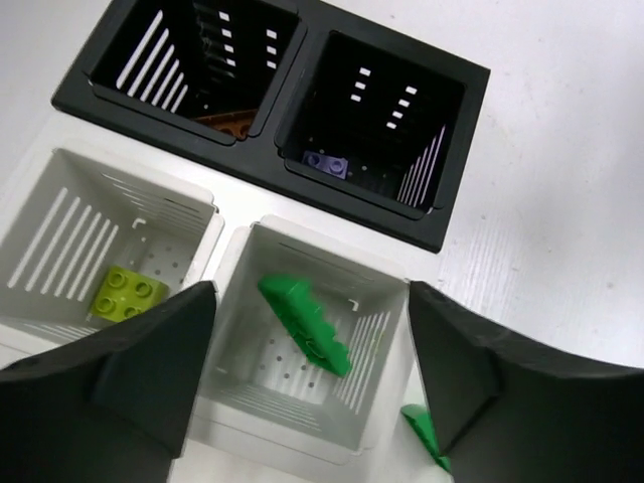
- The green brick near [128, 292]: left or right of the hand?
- left
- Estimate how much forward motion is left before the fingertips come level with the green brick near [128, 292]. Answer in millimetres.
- about 48mm
